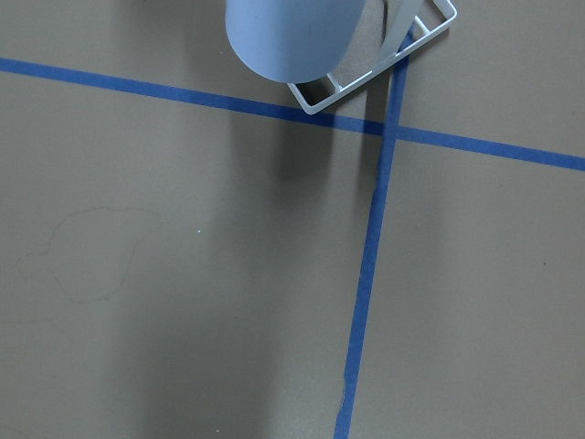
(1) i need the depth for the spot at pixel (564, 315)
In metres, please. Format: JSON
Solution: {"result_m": 0.328}
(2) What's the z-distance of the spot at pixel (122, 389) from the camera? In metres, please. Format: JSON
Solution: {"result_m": 0.325}
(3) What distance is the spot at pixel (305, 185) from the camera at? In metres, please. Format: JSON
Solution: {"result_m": 0.330}
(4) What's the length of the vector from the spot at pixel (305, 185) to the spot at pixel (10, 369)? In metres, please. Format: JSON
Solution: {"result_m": 0.268}
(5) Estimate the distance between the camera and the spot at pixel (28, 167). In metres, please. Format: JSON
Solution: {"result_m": 0.323}
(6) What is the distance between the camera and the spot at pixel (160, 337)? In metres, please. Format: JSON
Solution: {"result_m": 0.325}
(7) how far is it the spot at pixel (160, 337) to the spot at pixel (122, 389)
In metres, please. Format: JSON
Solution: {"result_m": 0.050}
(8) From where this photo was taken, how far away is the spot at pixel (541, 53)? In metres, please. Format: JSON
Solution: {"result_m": 0.337}
